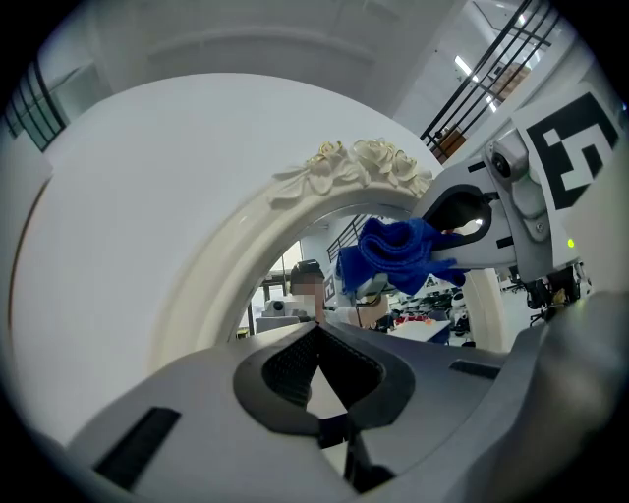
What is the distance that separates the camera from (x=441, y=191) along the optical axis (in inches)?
4.29

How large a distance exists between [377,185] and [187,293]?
0.210m

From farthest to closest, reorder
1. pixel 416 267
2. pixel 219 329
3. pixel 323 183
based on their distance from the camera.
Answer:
pixel 323 183 > pixel 416 267 > pixel 219 329

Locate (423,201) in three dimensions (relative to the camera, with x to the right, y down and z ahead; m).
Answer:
(0.106, -0.048, 0.126)

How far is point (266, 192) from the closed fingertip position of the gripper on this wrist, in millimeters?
112

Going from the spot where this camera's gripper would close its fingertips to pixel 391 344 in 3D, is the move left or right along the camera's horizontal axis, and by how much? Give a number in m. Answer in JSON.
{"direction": "right", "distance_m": 0.031}

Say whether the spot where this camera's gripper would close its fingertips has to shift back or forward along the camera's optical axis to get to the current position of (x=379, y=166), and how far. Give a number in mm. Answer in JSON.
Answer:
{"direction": "forward", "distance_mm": 47}

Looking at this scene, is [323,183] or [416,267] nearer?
[416,267]

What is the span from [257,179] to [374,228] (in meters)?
0.115

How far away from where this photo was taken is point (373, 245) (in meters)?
0.122

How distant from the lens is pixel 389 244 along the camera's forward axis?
117 millimetres

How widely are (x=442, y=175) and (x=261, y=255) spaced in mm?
176

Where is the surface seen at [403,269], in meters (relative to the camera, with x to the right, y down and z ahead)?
(0.068, 0.016, 0.106)

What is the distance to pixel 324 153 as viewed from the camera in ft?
0.439

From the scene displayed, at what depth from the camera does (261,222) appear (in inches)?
4.20

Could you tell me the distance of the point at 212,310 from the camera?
0.256ft

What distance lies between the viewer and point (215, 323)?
0.250ft

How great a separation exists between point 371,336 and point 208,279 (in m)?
0.110

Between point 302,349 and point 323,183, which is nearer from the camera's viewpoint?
point 302,349

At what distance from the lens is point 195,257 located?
0.283 ft

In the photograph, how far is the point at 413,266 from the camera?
10.4 centimetres

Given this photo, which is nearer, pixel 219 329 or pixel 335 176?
pixel 219 329

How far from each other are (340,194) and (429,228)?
9.1 centimetres

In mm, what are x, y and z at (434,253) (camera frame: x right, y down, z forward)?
(105, 4, 111)

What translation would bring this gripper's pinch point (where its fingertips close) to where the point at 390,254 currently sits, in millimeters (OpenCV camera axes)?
(52, -49, 3)

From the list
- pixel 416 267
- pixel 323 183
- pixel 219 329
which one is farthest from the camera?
pixel 323 183

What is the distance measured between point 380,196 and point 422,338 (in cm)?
198.2
